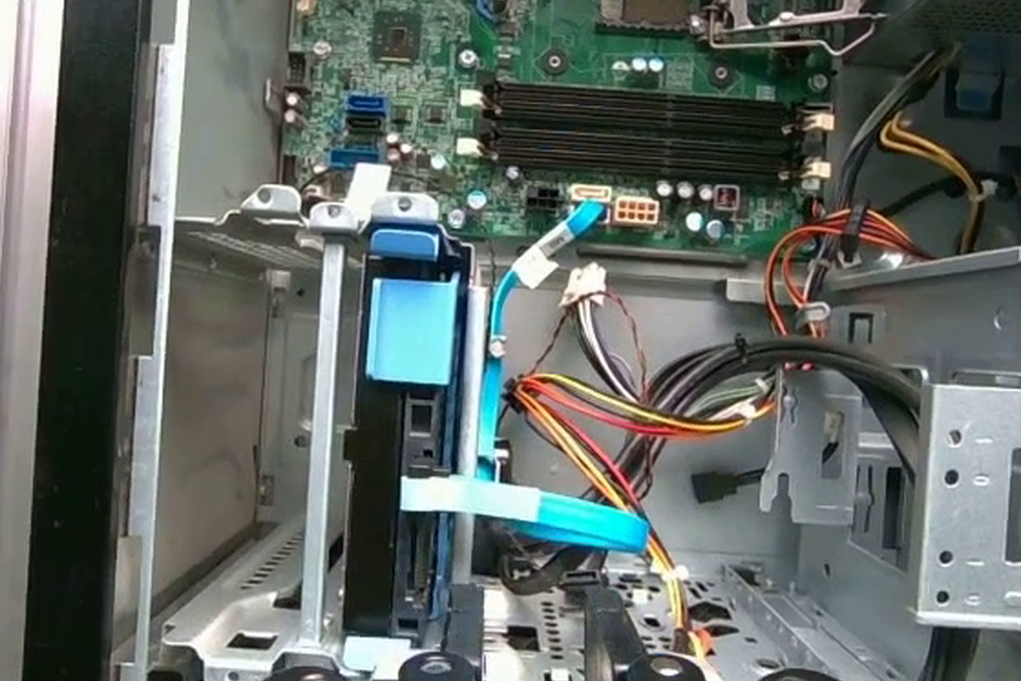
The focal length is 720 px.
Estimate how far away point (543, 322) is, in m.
0.34
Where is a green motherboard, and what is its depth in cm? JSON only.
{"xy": [557, 42], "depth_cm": 32.4}
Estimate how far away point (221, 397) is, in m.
0.28
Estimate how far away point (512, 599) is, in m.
0.28
